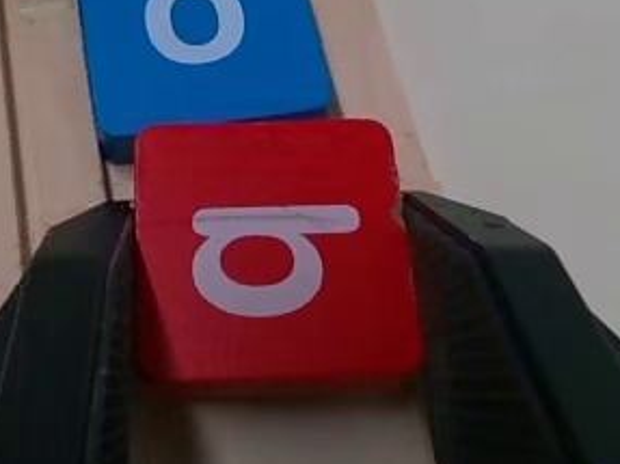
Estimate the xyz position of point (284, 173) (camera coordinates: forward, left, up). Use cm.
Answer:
(9.9, 0.3, 0.7)

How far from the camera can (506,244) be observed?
0.270 feet

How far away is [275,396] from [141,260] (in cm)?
2.5

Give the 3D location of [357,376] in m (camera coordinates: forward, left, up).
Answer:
(0.092, -0.005, -0.015)

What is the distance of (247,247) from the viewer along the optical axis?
9.4cm

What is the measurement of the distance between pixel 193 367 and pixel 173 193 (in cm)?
2.0

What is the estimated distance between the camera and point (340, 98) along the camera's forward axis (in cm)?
12.5

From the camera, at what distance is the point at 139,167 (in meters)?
0.097

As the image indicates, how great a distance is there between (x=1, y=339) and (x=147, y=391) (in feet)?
0.081

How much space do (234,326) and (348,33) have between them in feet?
0.191

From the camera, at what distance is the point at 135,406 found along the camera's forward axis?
9.9cm

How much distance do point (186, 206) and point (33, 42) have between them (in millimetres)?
41

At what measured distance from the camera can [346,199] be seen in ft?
0.326

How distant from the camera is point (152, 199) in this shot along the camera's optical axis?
95 mm

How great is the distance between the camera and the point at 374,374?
93 mm

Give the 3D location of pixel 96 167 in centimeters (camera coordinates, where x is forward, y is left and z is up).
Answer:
(11.0, 2.8, 0.8)

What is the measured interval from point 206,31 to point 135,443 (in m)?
0.054

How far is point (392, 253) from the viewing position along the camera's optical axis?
0.320ft
